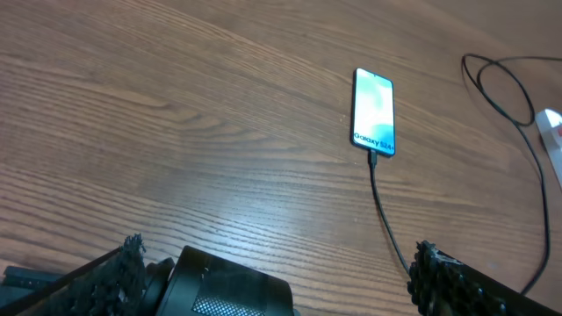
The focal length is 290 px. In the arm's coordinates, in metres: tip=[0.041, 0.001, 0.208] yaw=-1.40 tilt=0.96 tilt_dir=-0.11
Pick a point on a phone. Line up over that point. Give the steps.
Phone: pixel (373, 136)
Spot straight below the gripper: (197, 283)
Offset right in the image ~ 0.232 m
Offset up in the image ~ 0.211 m
Image right, in the arm's axes = (cos(yaw), sin(yaw)) = (cos(-1.40), sin(-1.40)) = (0.170, -0.985)
Image up, in the arm's axes = (-sin(yaw), cos(yaw)) = (0.985, 0.170)
Move = offset right * image right + offset up * image up = 0.232 * (0.170, -0.985) + 0.211 * (0.985, 0.170) = (0.247, -0.193) m
New position = tip + move = (0.041, 0.001) + (0.247, -0.193) = (0.288, -0.192) m
Distance to move = sqrt(0.247**2 + (-0.193)**2) = 0.313 m
Lined up before the move (within 0.02 m)? 0.313 >= 0.02, so no
